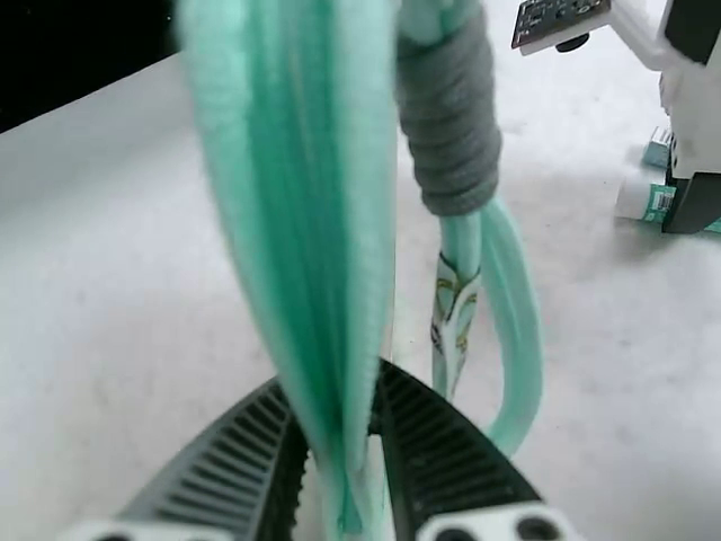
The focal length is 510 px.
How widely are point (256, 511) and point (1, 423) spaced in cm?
25.7

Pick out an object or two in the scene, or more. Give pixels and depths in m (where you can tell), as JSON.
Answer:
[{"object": "teal strap", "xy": [514, 338]}, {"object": "gray wrap", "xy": [452, 124], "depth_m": 0.101}]

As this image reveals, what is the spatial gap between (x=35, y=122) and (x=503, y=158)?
14.10 inches

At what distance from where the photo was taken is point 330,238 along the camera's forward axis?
9.9cm

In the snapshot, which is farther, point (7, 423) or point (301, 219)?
point (7, 423)

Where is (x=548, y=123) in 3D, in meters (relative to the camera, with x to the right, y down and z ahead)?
(0.122, -0.097, 0.330)

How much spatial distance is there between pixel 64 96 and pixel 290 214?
0.47 meters

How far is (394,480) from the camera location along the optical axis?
0.09m

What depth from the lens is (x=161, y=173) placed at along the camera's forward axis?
0.35 m

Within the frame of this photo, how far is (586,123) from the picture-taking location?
0.33 m

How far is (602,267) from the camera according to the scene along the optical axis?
270 millimetres

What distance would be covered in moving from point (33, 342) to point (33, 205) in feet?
0.37

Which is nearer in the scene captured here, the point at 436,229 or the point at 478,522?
the point at 478,522

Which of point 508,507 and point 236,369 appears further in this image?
point 236,369

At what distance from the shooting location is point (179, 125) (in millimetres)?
377

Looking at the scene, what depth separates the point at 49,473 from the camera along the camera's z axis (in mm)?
250

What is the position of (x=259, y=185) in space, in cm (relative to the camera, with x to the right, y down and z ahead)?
(-1.8, -1.6, 9.3)

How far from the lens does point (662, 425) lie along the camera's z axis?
22.5 centimetres
